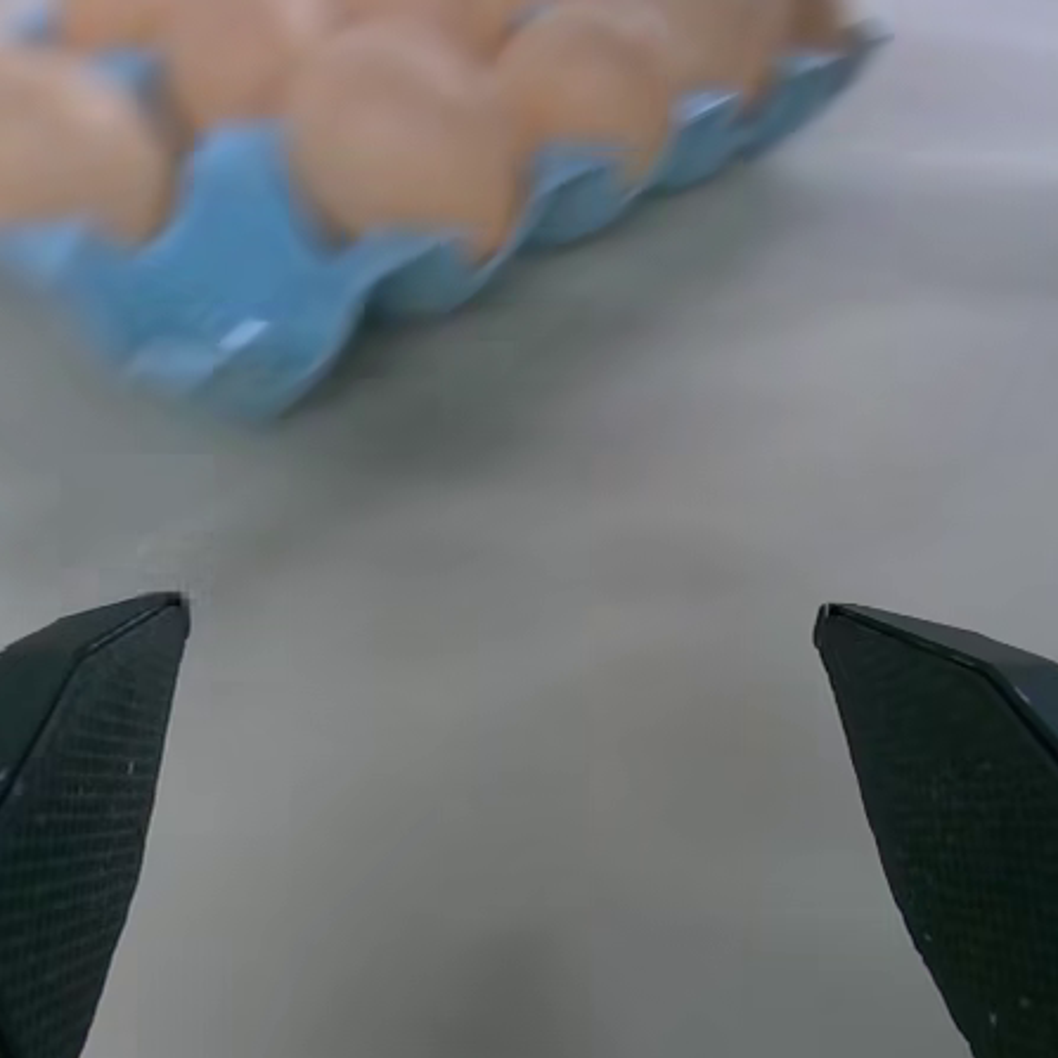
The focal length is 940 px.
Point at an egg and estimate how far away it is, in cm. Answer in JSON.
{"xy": [396, 131], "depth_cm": 16.0}
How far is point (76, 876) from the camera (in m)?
0.071
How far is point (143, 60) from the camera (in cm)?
18.0
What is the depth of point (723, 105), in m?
0.203
